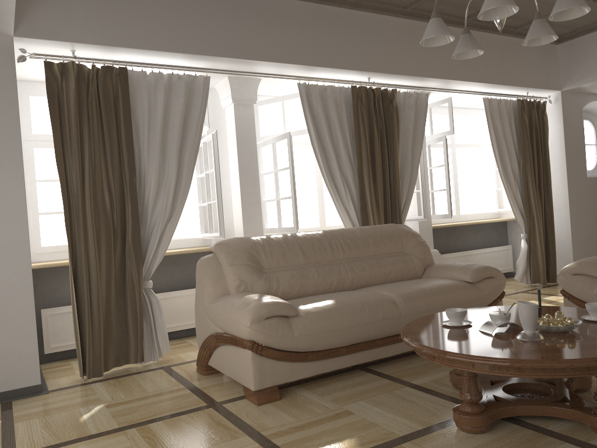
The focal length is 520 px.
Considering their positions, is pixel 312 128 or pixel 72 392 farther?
pixel 312 128

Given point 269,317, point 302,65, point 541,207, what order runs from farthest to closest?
1. point 541,207
2. point 302,65
3. point 269,317

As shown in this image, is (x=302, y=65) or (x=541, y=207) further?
(x=541, y=207)

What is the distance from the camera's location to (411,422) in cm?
243

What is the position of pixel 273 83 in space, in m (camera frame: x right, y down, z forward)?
(-0.24, -1.33, 4.92)

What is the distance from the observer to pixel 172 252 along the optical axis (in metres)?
4.46

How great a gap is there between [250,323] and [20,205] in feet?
5.70

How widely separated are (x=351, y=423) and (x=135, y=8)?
314 centimetres

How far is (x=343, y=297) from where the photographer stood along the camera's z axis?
3275 millimetres

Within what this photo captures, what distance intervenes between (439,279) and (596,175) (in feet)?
14.9

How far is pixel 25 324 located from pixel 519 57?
557cm

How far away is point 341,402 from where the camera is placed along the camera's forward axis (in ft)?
9.08

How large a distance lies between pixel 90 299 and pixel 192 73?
2.05 meters

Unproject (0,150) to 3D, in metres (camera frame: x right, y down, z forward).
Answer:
(-1.88, -0.47, 3.26)

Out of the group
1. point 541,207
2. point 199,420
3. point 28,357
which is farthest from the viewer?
point 541,207

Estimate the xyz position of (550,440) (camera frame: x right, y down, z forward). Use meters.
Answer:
(1.04, 0.90, 2.14)

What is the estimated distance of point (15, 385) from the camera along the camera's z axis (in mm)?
3263

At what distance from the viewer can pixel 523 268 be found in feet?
19.8

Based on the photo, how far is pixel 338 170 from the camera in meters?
4.74

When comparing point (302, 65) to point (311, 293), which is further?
point (302, 65)

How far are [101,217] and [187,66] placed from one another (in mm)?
1339

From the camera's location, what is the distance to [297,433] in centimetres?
240

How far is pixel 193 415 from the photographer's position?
2.74m
